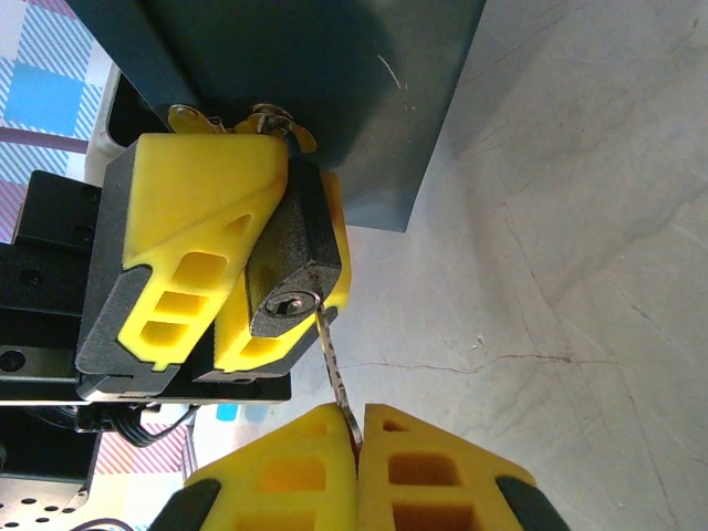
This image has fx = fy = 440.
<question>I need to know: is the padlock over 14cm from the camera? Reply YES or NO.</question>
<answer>NO</answer>
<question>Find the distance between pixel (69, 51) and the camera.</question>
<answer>65.4cm</answer>
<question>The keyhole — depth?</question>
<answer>9.5cm</answer>
